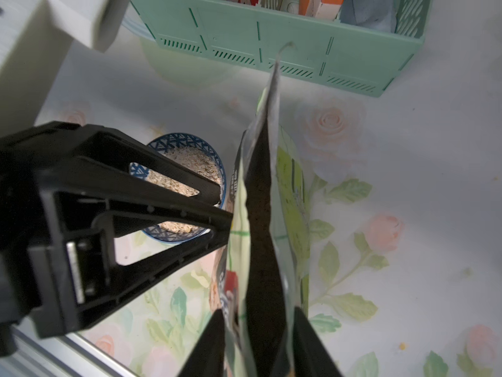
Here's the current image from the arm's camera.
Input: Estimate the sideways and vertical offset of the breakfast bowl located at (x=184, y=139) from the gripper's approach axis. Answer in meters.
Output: 0.085 to the left, then 0.029 up
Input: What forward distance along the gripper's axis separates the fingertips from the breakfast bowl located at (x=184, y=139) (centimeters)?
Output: 19.5
